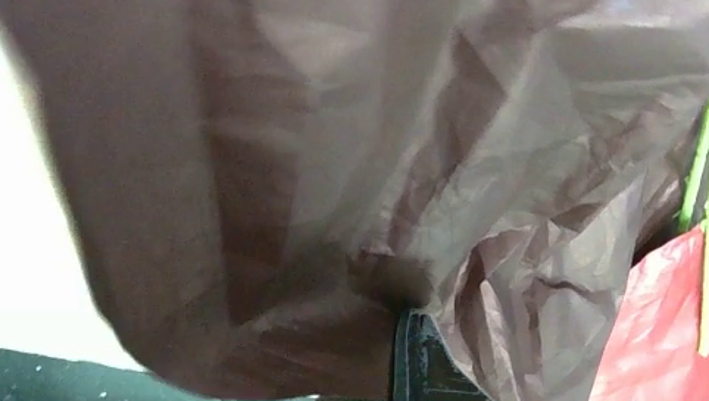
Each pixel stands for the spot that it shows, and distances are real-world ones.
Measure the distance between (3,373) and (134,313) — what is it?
0.144ft

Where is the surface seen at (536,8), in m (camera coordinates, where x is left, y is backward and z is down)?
(-0.055, -0.193, -0.058)

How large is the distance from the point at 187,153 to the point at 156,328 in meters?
0.060

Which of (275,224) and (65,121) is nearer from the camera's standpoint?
(65,121)

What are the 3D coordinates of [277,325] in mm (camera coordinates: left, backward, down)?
(24, -204, 40)

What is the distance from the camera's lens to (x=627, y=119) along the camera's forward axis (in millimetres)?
224

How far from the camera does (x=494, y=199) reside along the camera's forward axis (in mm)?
214

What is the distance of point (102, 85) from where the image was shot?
177 mm

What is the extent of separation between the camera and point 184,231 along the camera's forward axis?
0.657ft

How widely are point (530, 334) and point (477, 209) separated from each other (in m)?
0.088

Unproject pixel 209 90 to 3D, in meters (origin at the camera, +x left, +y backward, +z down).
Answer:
(0.040, -0.185, -0.031)

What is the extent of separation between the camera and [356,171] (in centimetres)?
19.8

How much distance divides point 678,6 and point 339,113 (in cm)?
11.5

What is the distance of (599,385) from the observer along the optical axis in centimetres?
32.0

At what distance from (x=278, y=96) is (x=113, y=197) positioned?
56 millimetres

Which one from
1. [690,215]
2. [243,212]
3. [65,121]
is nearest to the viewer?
[65,121]

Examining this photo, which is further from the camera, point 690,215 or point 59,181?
point 690,215

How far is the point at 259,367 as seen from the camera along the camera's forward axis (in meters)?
0.207

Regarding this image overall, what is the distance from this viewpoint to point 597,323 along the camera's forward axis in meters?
0.280

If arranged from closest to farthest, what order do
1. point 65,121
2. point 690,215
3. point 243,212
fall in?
point 65,121 < point 243,212 < point 690,215

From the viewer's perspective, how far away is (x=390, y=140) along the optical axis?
19.8 centimetres

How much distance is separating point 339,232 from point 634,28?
11.3cm

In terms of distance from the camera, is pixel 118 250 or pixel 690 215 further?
pixel 690 215
